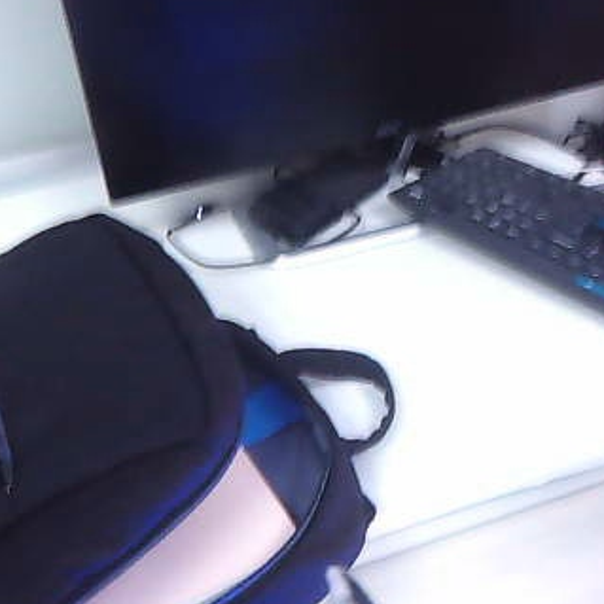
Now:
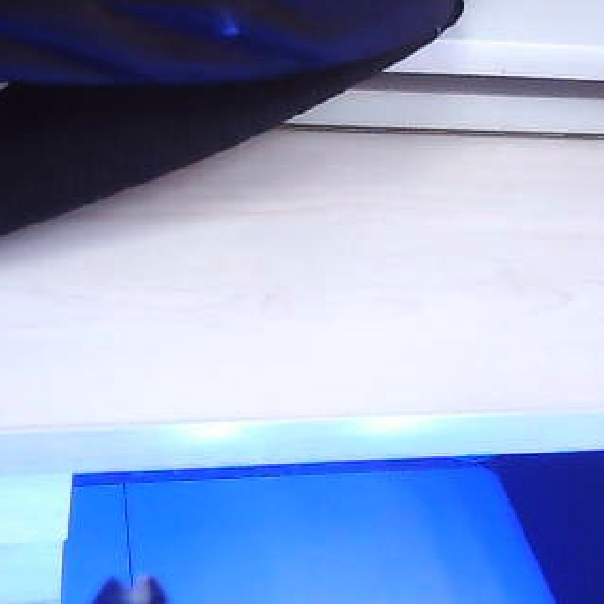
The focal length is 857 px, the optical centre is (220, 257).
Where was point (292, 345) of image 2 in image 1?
out of view
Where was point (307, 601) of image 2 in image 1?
out of view
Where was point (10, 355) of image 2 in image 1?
out of view
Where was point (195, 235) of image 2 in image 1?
out of view
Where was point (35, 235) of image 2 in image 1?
out of view
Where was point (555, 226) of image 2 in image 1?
out of view
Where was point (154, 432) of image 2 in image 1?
out of view
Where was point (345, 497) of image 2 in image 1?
out of view
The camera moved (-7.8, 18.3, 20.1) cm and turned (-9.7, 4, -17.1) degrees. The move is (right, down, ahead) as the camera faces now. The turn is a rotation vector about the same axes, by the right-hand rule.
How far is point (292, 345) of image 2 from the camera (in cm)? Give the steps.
Same point in image 1: out of view, so can't triangulate
Depth by eye ≈ 30.6 cm
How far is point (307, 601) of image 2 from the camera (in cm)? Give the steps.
Same point in image 1: out of view, so can't triangulate
Depth by eye ≈ 101.0 cm
